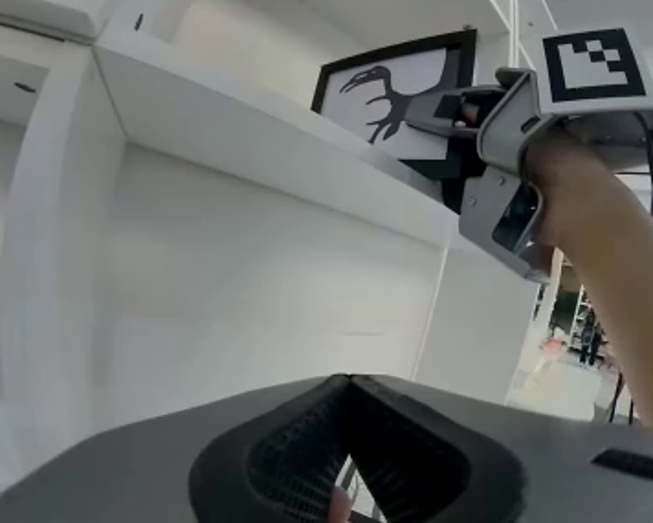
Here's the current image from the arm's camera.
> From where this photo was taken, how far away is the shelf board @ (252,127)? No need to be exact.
17 cm
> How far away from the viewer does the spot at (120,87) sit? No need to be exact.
13 cm
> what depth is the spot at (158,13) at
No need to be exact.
16 cm
